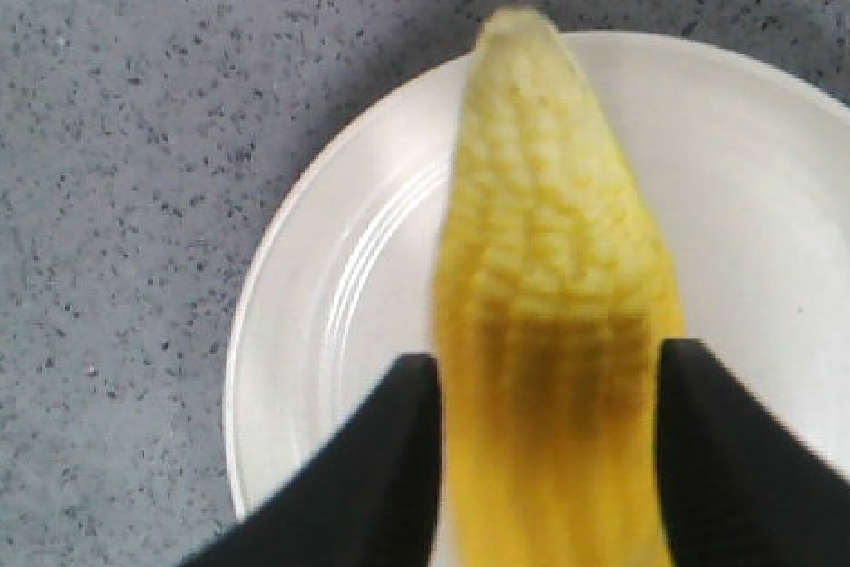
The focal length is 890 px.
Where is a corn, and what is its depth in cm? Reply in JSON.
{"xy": [554, 289], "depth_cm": 13.3}
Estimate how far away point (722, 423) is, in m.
0.105
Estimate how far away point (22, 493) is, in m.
0.291
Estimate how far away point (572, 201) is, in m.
0.135
